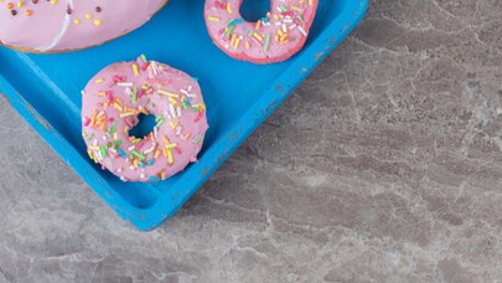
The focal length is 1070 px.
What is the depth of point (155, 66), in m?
0.385
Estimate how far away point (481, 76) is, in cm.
41.2
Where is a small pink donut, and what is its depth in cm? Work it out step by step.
Location: (124, 114)
Edge pixels: (83, 98), (202, 140)
Size in pixels = sqrt((202 - 83)^2 + (140 - 98)^2) = 126 px
Real size ≈ 4.5 cm
Distance = focal length * real size / size in pixels = 1070 * 4.5 / 126 = 38.2 cm
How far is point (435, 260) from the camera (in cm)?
41.3
